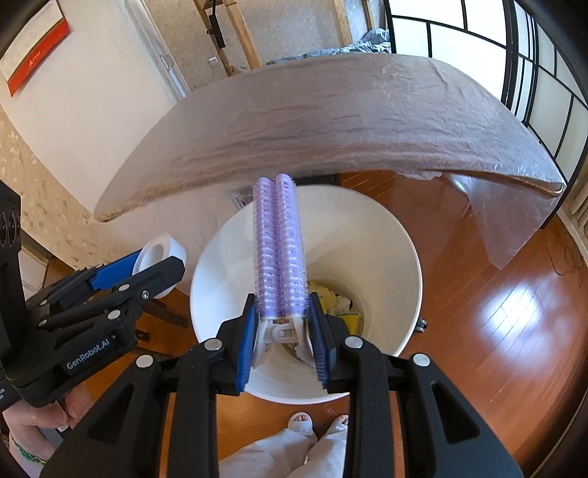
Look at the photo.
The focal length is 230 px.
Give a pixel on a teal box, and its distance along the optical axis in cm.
not in the image
Determine whether the plastic-covered table at column 331, row 121 is located at a distance greater than 40 cm from the camera. (Y/N)
N
